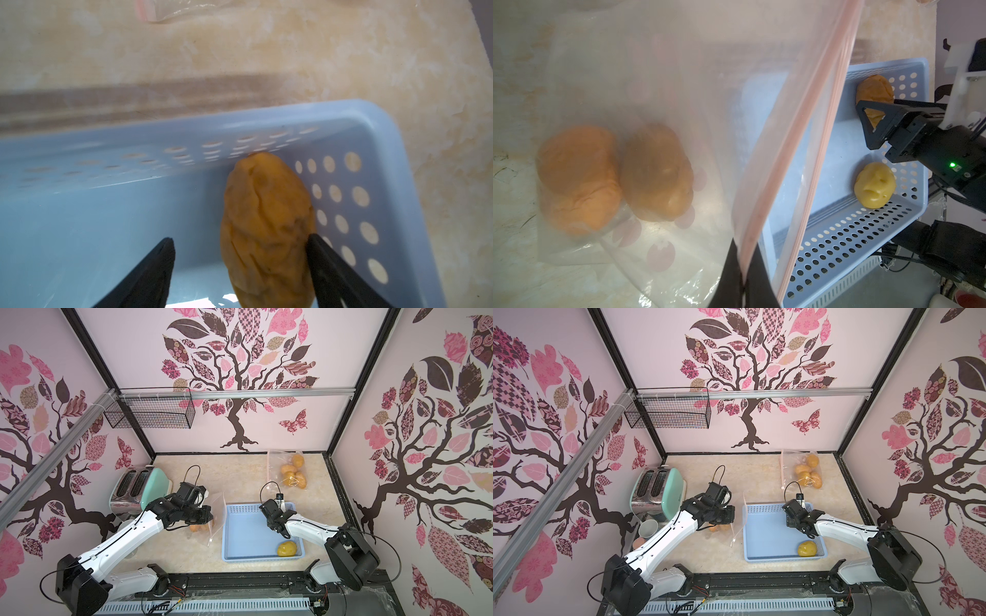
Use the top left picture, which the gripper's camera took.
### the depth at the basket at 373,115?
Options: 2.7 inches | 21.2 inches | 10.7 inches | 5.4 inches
2.7 inches

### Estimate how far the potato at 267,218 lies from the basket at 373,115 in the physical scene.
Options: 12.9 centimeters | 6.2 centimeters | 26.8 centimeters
6.2 centimeters

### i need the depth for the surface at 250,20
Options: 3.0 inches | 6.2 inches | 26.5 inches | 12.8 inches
6.2 inches

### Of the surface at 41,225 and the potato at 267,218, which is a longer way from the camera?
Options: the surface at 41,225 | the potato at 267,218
the surface at 41,225

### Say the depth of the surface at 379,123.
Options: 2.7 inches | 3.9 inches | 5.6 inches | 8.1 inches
2.7 inches

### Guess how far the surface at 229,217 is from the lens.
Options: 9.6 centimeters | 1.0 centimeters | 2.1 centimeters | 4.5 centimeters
9.6 centimeters

